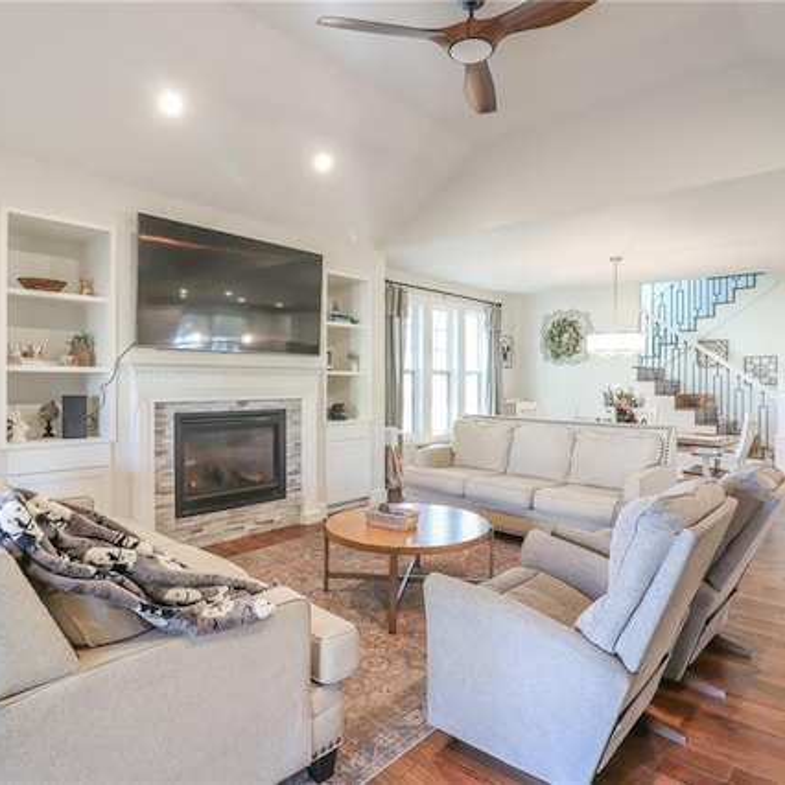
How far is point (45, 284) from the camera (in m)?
3.66
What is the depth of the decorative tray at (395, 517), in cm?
326.4
